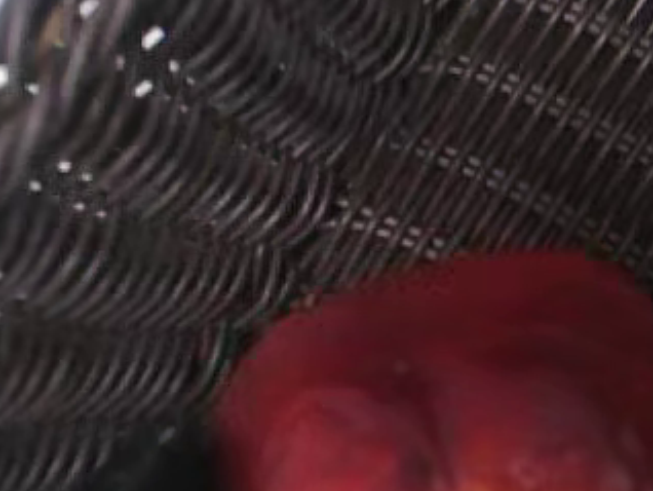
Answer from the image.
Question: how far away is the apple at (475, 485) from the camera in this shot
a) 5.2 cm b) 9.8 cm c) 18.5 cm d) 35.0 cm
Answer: b

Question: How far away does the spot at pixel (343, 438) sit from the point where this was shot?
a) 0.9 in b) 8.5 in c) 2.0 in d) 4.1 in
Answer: d

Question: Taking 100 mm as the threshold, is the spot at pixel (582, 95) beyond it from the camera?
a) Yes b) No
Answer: a

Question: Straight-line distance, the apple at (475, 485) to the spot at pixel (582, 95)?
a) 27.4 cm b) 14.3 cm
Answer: b

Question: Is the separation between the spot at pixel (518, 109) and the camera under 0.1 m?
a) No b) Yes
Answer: a

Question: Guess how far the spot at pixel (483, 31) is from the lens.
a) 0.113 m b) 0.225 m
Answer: b

